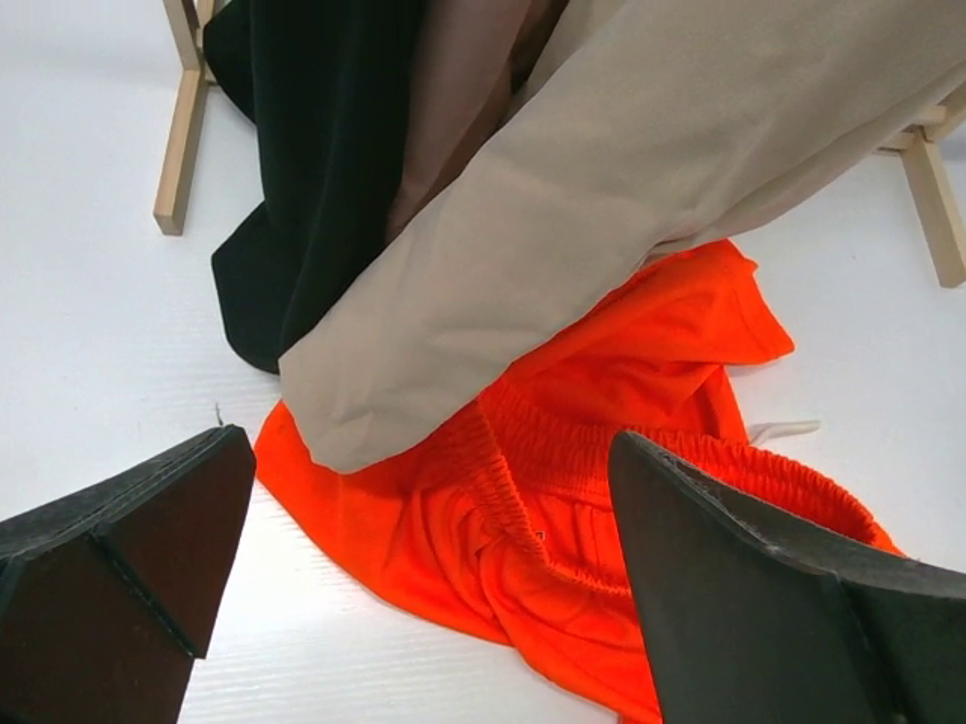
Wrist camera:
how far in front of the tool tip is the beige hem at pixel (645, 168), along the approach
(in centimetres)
I'd say 6.5 centimetres.
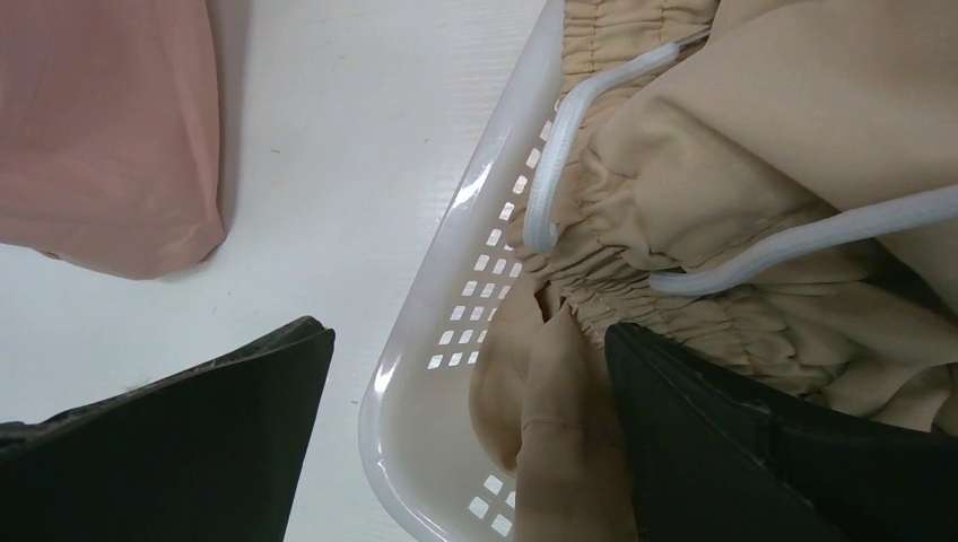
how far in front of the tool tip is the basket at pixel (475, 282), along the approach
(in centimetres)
I'd say 2.8 centimetres.
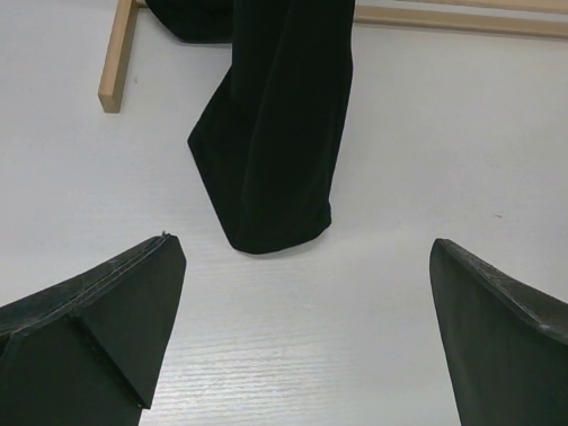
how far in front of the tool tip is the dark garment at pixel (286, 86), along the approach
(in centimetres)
I'd say 12.3 centimetres.
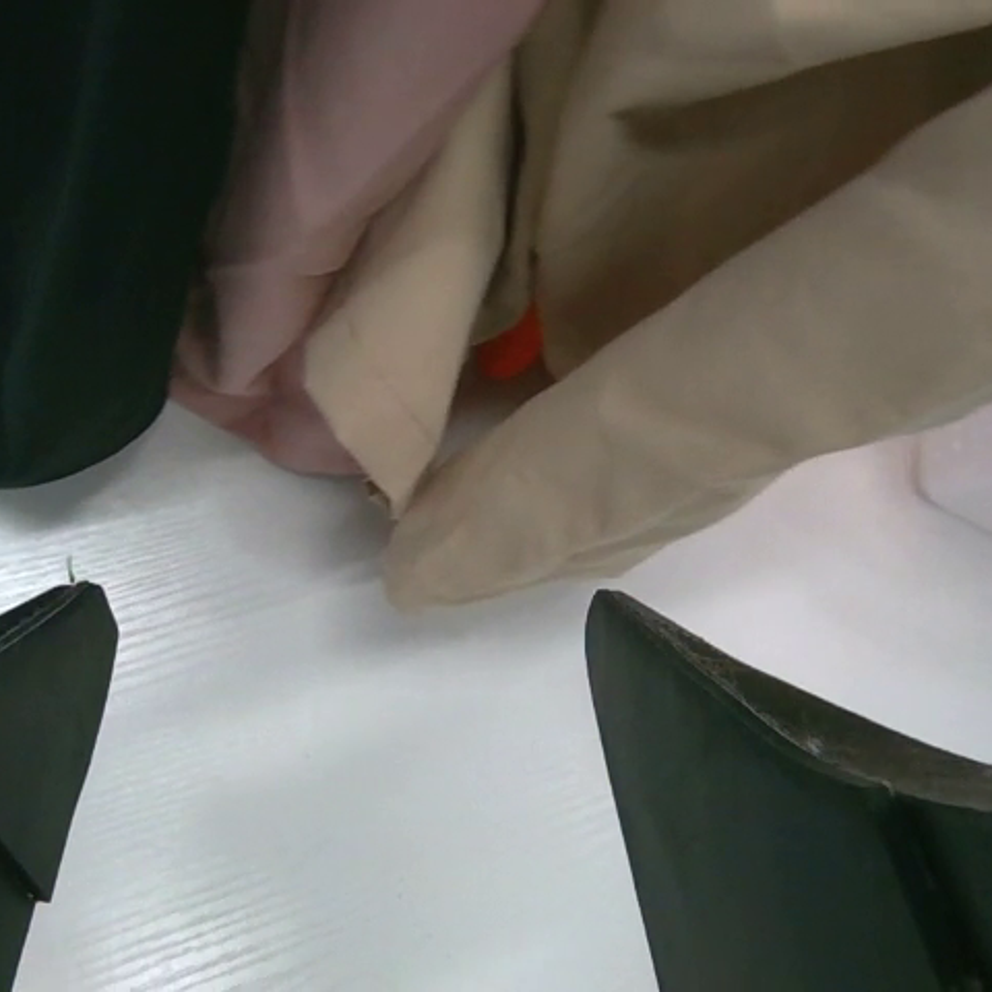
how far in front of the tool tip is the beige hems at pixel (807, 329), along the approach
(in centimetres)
I'd say 6.1 centimetres.
